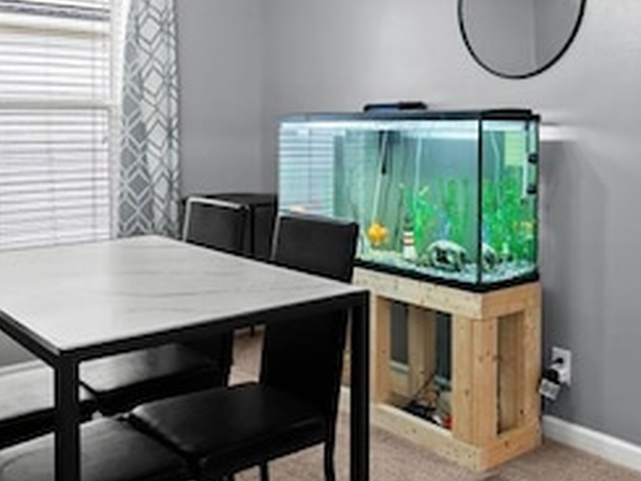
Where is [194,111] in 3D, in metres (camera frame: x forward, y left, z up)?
(4.28, 0.70, 0.75)

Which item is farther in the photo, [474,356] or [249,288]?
[474,356]

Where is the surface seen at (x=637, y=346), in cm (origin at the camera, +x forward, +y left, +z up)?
(248, -106, -35)

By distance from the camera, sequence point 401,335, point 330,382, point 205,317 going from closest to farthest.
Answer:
point 205,317 → point 330,382 → point 401,335

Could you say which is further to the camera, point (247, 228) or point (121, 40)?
point (121, 40)

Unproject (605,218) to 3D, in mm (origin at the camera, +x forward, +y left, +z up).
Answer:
(2515, -987, 81)

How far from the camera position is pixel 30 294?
1.95m

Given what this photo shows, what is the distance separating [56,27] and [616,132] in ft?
9.33

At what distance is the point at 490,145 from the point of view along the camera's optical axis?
2582mm

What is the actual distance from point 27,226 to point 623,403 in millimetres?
2886

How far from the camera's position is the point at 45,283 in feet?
6.81

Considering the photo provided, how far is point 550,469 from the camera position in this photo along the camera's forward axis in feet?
8.60

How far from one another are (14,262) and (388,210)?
1389 millimetres

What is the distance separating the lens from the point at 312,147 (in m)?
3.52

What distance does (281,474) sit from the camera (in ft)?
8.94

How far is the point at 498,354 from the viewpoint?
275 cm

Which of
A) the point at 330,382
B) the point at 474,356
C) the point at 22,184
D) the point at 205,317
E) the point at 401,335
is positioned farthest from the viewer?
the point at 22,184

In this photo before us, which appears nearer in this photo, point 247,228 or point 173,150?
point 247,228

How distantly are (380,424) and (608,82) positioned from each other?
1.58 metres

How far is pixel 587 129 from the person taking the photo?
253cm

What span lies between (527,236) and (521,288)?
199 mm

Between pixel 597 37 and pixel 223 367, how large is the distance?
167 cm

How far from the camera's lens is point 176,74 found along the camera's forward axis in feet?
13.5
